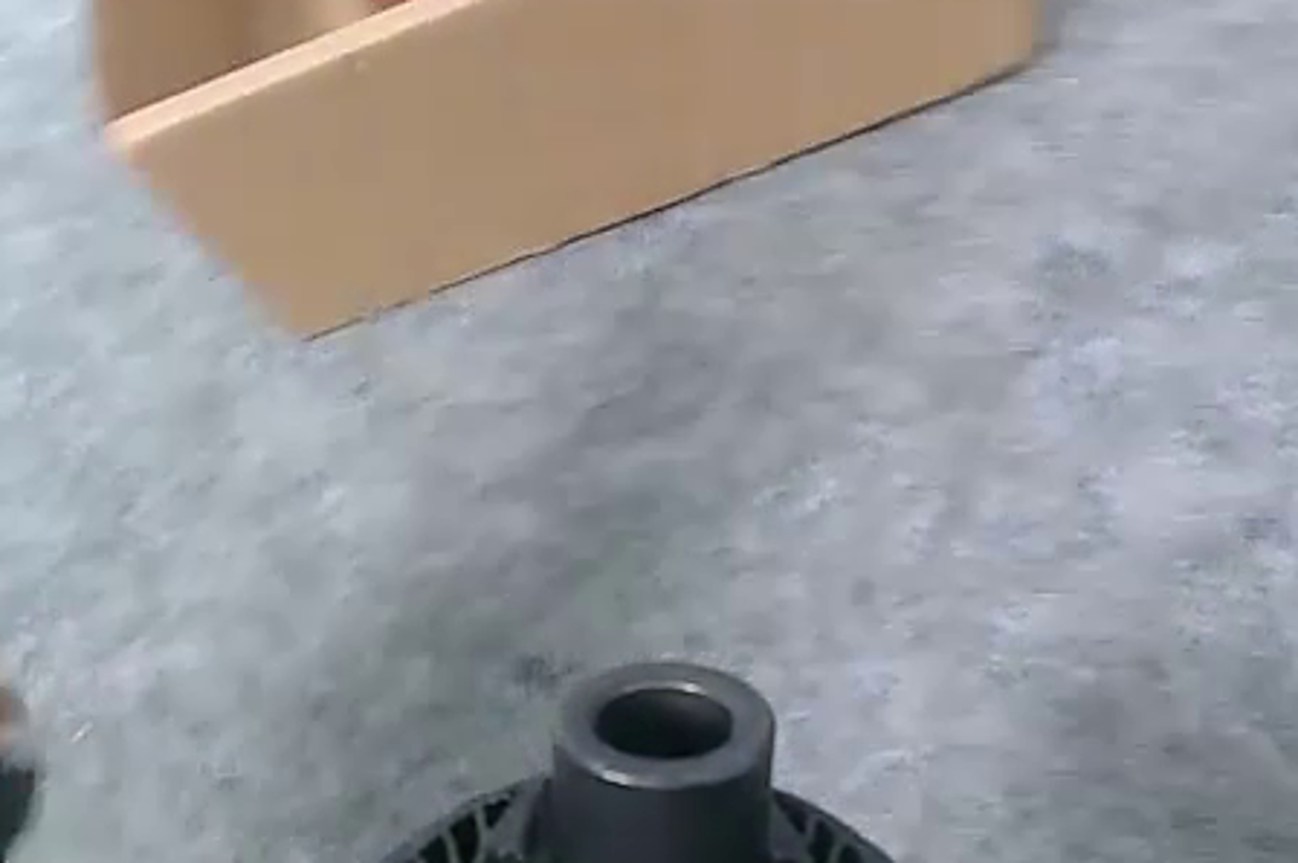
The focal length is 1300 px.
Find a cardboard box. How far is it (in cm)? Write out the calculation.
Pixel: (601, 68)
Opposite edges: (108, 121), (882, 121)
Apparent span = 882 - 108 = 774 px
True span: about 15.9 cm
Distance from the camera = focal length * true span / apparent span = 1300 * 15.9 / 774 = 26.7 cm
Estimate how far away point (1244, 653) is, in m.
0.23
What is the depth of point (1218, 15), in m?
0.28
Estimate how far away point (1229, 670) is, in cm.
22.6
